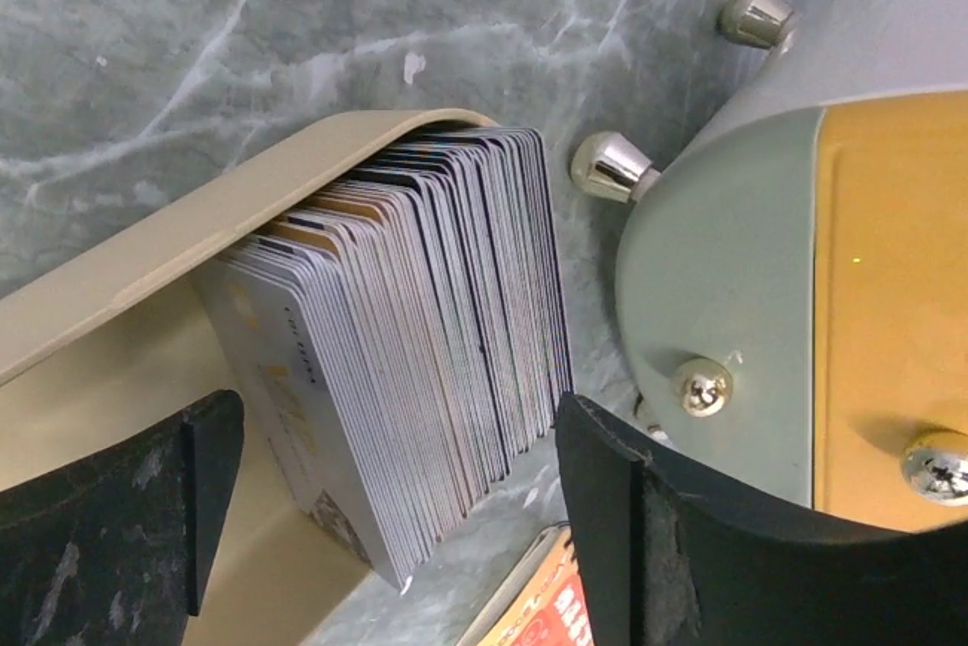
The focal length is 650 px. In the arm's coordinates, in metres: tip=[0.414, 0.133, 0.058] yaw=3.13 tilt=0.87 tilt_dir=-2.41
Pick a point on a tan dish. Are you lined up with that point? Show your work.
Tan dish: pixel (78, 290)
Going straight down, the gripper lands at: (397, 406)
Gap right in the picture ≈ -0.056 m
Gap up in the picture ≈ 0.032 m
Picture right, in the arm's axes = (cos(yaw), sin(yaw)) = (cos(3.13), sin(3.13)) = (-1.000, 0.012)
Picture up, in the arm's axes = (-sin(yaw), cos(yaw)) = (-0.012, -1.000)
Move = gap right × picture right + gap up × picture up = -0.056 × (-1.000, 0.012) + 0.032 × (-0.012, -1.000) = (0.056, -0.033) m
Goal = tip + move = (0.414, 0.133) + (0.056, -0.033) = (0.470, 0.100) m
Length of the move = √(0.056² + (-0.033)²) = 0.065 m
Lined up (within 0.02 m)? 0.065 ≥ 0.02, so no
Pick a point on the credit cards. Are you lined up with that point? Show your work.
Credit cards: pixel (420, 331)
Going straight down, the gripper lands at: (397, 406)
Gap right in the picture ≈ 0.002 m
Gap up in the picture ≈ 0.020 m
Picture right, in the arm's axes = (cos(yaw), sin(yaw)) = (cos(3.13), sin(3.13)) = (-1.000, 0.012)
Picture up, in the arm's axes = (-sin(yaw), cos(yaw)) = (-0.012, -1.000)
Move = gap right × picture right + gap up × picture up = 0.002 × (-1.000, 0.012) + 0.020 × (-0.012, -1.000) = (-0.002, -0.020) m
Goal = tip + move = (0.414, 0.133) + (-0.002, -0.020) = (0.412, 0.113) m
Length of the move = √((-0.002)² + (-0.020)²) = 0.02010 m
Lined up (within 0.02 m)? 0.02010 ≥ 0.02, so no
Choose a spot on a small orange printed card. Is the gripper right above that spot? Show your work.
Small orange printed card: pixel (531, 627)
Going straight down, the gripper lands at: (397, 406)
Gap right in the picture ≈ 0.114 m
Gap up in the picture ≈ -0.167 m
Picture right, in the arm's axes = (cos(yaw), sin(yaw)) = (cos(3.13), sin(3.13)) = (-1.000, 0.012)
Picture up, in the arm's axes = (-sin(yaw), cos(yaw)) = (-0.012, -1.000)
Move = gap right × picture right + gap up × picture up = 0.114 × (-1.000, 0.012) + (-0.167) × (-0.012, -1.000) = (-0.112, 0.168) m
Goal = tip + move = (0.414, 0.133) + (-0.112, 0.168) = (0.302, 0.301) m
Length of the move = √((-0.112)² + 0.168²) = 0.202 m
Lined up (within 0.02 m)? 0.202 ≥ 0.02, so no
